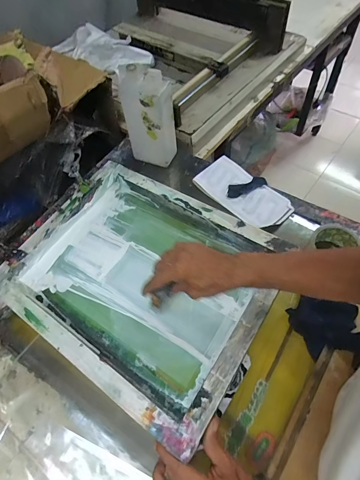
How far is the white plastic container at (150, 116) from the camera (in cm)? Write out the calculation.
Endpoints: (142, 64), (151, 164)
True span ~ 21.8 cm
Span in the image = sqrt((151 - 142)**2 + (164 - 64)**2) = 100 px
Focal length ~ 310 px
Distance from the camera = focal length * true span / span in the image = 310 * 21.8 / 100 = 67.6 cm
